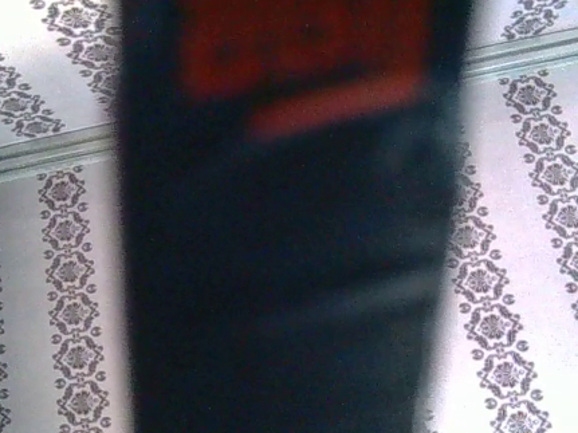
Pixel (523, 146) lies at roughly 74.5 cm from the camera.
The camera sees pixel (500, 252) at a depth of 70.6 cm.
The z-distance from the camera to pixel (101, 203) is 75.7 cm.
